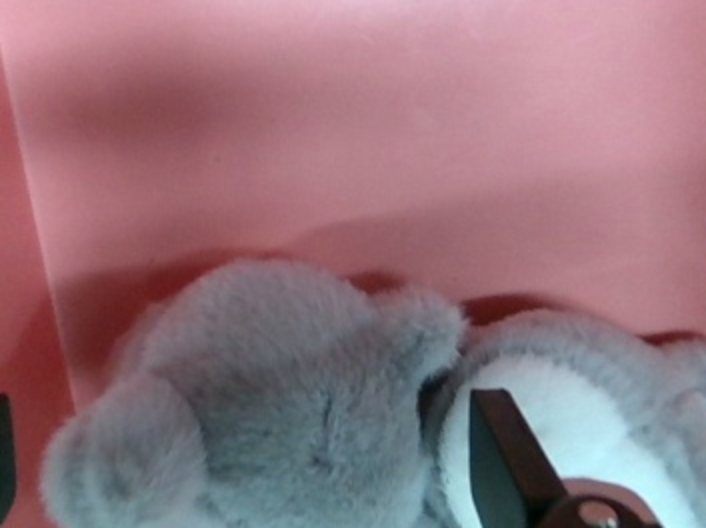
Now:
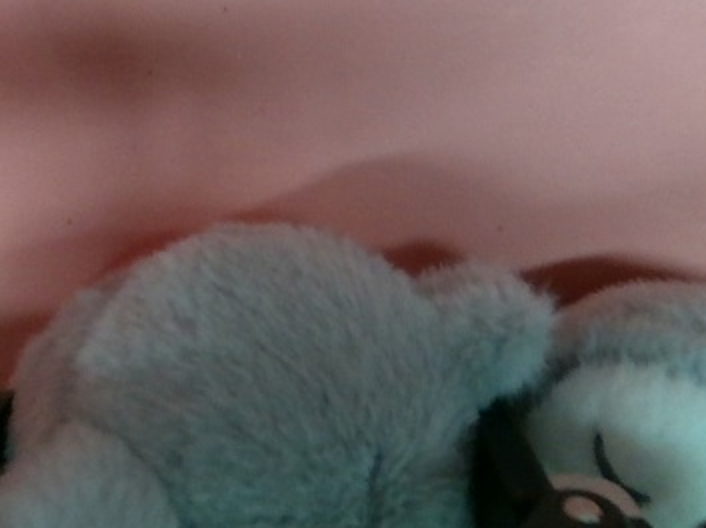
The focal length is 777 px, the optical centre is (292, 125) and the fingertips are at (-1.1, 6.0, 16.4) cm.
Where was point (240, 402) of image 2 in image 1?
[240, 361]
